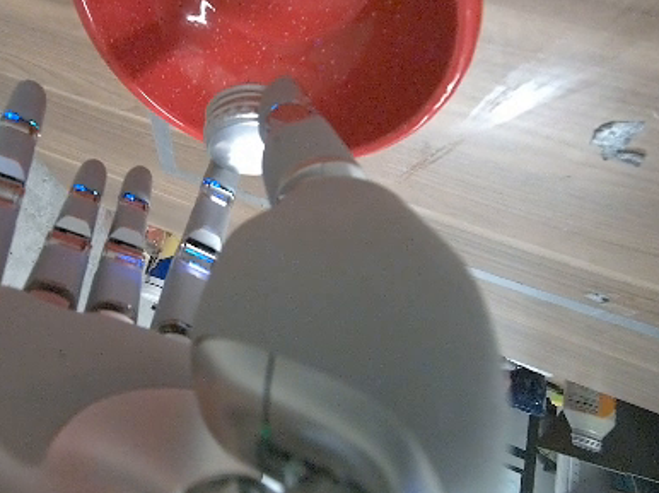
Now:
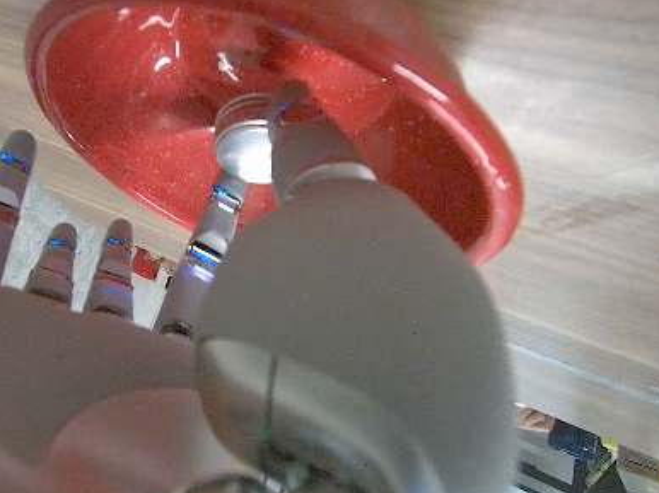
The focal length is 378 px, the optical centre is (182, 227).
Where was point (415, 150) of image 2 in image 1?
[394, 26]
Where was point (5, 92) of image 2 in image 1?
[7, 27]
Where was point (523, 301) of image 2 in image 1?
[481, 210]
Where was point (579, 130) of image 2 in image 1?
out of view
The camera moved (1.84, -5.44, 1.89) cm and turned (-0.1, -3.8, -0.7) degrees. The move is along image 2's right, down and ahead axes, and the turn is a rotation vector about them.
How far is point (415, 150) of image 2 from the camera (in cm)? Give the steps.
Match in image 1: (394, 26)
Lens distortion: small, but non-square pixels can throw off triangulation
Depth by eye: about 14.1 cm
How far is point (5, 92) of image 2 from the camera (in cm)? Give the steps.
Match in image 1: (7, 27)
Lens distortion: small, but non-square pixels can throw off triangulation
Depth by eye: about 29.5 cm
